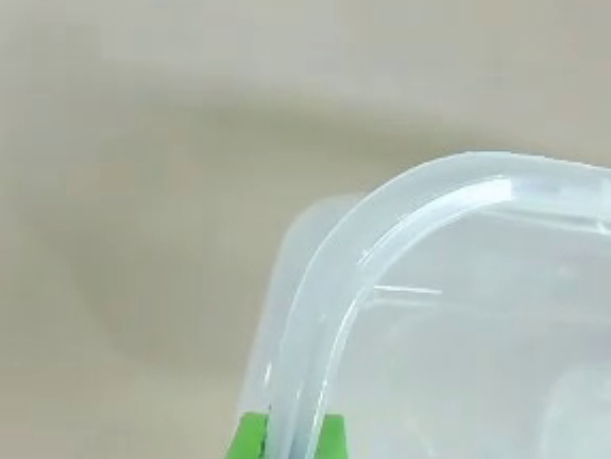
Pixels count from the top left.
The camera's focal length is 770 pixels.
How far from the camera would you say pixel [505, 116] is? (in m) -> approx. 0.35 metres
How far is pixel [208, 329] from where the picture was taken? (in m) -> approx. 0.33 metres
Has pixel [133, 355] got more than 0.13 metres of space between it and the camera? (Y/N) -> Y
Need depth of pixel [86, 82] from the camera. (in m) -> approx. 0.29 metres
